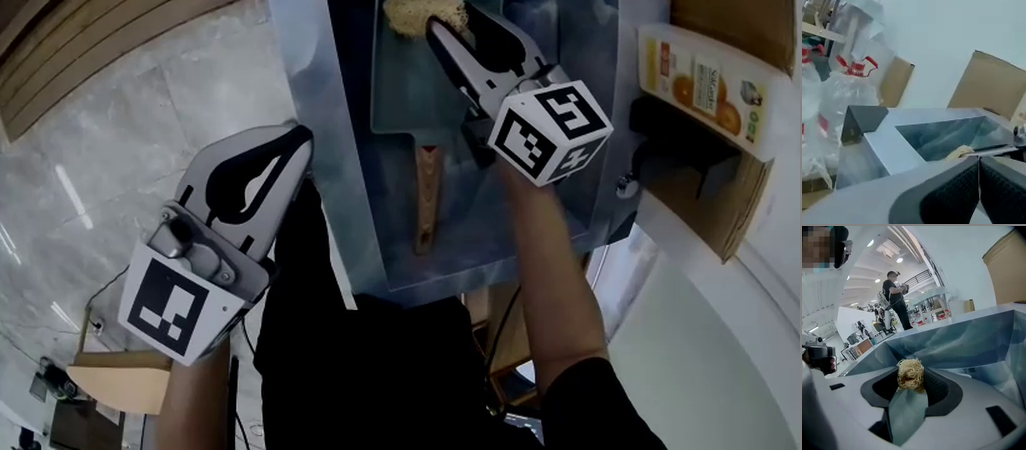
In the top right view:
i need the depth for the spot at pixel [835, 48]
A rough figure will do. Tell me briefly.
About 46 inches.
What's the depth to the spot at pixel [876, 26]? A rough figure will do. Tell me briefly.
Roughly 39 inches.
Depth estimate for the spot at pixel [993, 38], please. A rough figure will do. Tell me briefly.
The depth is 23 inches.
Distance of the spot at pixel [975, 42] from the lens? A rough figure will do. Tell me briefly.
26 inches, roughly.
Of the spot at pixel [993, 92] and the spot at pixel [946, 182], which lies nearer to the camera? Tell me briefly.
The spot at pixel [946, 182] is in front.
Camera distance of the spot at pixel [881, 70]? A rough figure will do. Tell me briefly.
About 43 inches.
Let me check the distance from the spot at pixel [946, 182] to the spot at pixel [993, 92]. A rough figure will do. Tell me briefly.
~23 inches
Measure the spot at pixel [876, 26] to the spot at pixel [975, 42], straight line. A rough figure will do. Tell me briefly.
28 inches or so.
